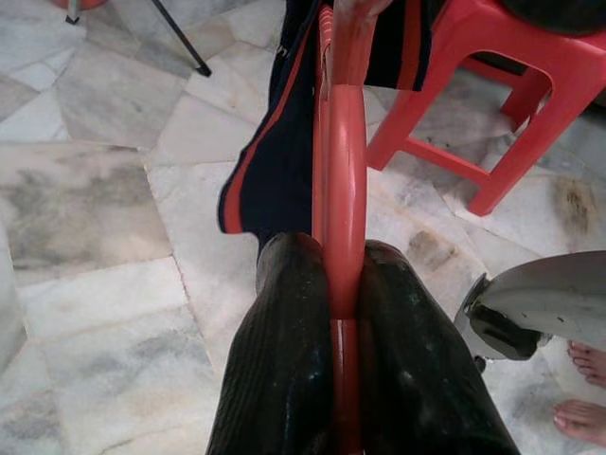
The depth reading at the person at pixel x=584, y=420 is 0.681 m.
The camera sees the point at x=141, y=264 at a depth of 0.812 m.
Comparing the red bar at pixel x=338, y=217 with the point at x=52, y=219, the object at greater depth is the point at x=52, y=219.
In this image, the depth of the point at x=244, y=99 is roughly 1.001 m.
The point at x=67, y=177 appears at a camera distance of 0.874 m.
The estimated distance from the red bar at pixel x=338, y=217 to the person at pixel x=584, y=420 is 0.850 m.
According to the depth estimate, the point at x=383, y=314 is 0.064 m from the camera.
